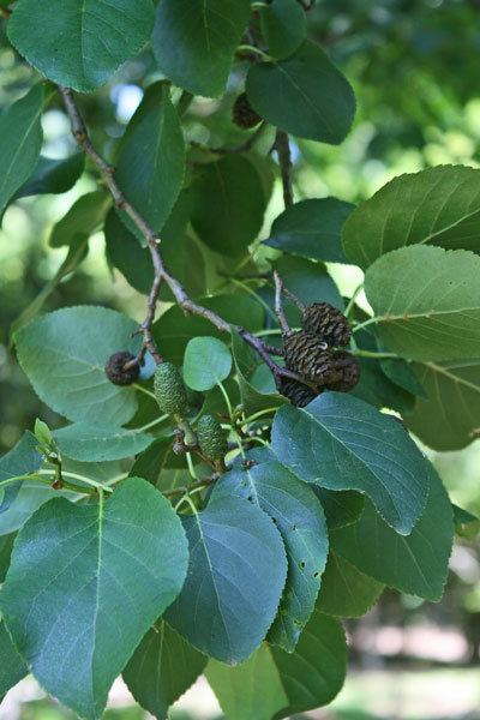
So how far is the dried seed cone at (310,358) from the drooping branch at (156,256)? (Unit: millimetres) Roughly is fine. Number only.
91

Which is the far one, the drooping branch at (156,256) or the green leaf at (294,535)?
drooping branch

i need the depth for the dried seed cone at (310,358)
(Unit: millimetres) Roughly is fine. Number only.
371

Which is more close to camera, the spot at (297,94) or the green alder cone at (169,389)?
green alder cone at (169,389)

